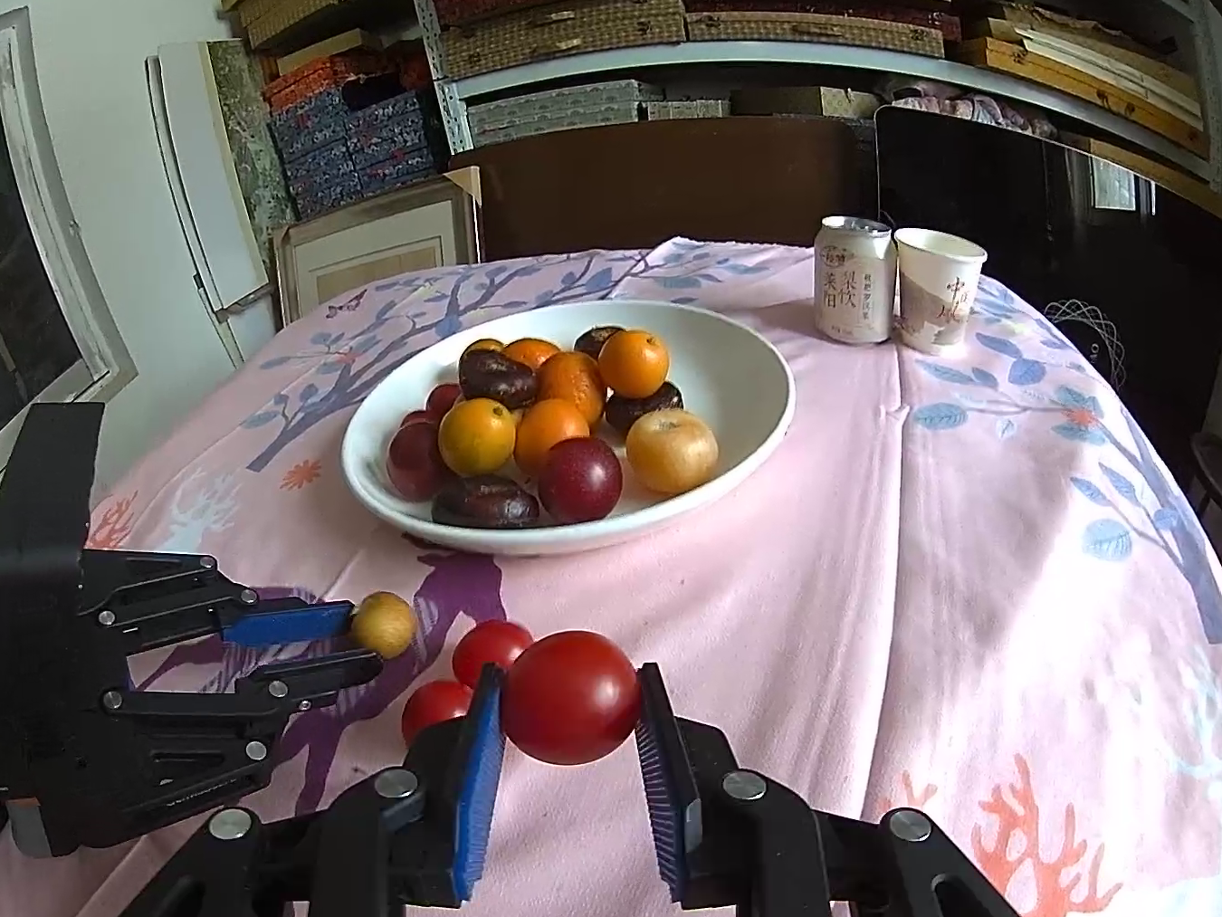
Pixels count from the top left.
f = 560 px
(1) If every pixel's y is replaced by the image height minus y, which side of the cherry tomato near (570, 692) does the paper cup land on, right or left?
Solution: Right
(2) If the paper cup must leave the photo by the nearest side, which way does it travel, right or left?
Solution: Right
